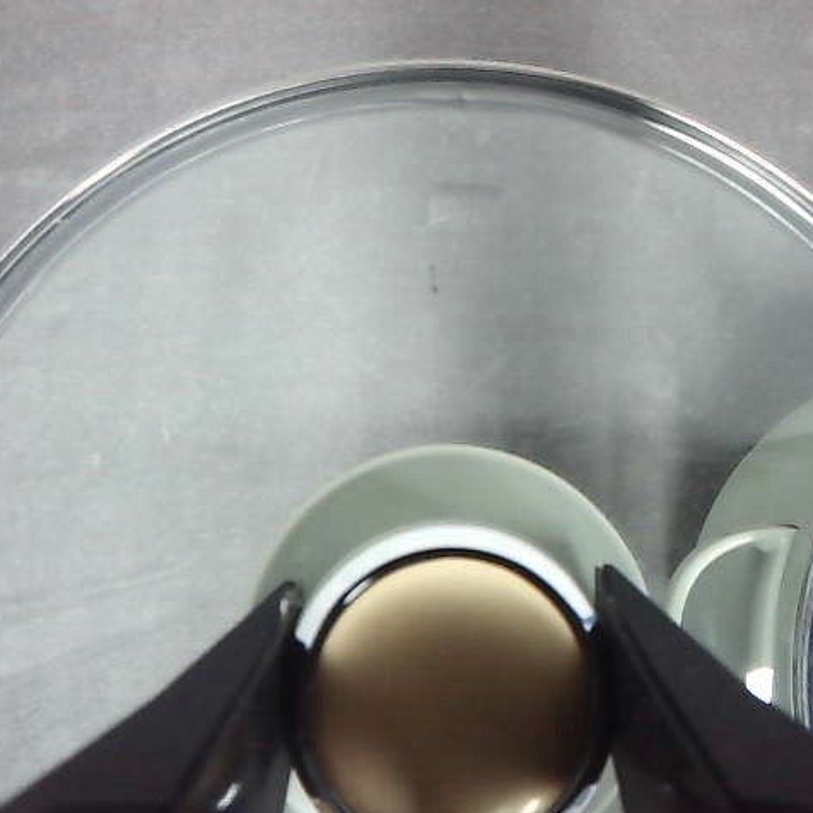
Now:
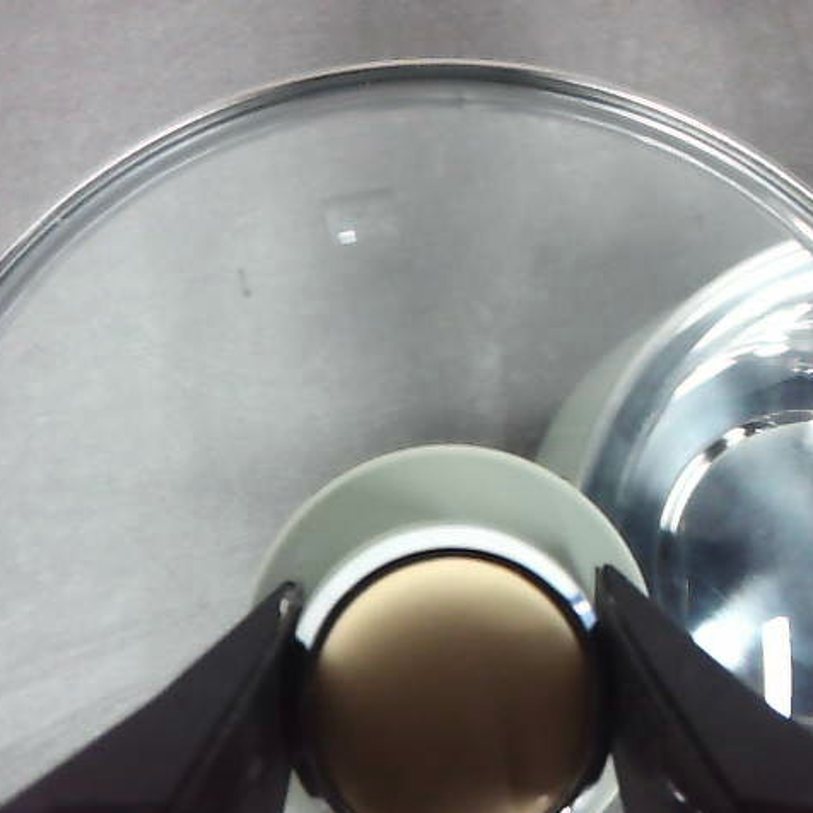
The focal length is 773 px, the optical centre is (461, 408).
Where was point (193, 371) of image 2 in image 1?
[373, 357]
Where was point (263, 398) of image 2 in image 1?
[436, 394]
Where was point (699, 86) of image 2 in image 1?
out of view
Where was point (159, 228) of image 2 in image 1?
[359, 214]
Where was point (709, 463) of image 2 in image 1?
out of view
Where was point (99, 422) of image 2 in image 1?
[277, 393]
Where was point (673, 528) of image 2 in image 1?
out of view
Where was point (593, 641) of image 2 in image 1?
on the gripper
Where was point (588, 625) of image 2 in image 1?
on the gripper
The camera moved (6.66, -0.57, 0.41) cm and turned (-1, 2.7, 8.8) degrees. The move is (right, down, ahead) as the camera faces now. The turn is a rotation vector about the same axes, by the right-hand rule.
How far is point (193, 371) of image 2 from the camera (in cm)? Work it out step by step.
In image 1: (373, 357)
Lens distortion: small
Corrected for the turn = (373, 357) rotated by (1, -2.7, -8.8) degrees = (328, 360)
Disparity in x = 328 − 193 = 135 px
Pixels from centre = 328 − 461 = -133 px
Depth = (focal length × move right − pixels from centre × move ahead) / disparity = (773 × 6.66 − (-133) × 0.41) / 135 = (5148.18 − (-54.53)) / 135 = 5202.71 / 135 = 38.5 cm
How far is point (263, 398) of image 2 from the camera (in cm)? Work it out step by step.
In image 1: (436, 394)
Lens distortion: small
Corrected for the turn = (436, 394) rotated by (1, -2.7, -8.8) degrees = (397, 387)
Disparity in x = 397 − 263 = 134 px
Pixels from centre = 397 − 461 = -64 px
Depth = (focal length × move right − pixels from centre × move ahead) / disparity = (773 × 6.66 − (-64) × 0.41) / 134 = (5148.18 − (-26.24)) / 134 = 5174.42 / 134 = 38.6 cm
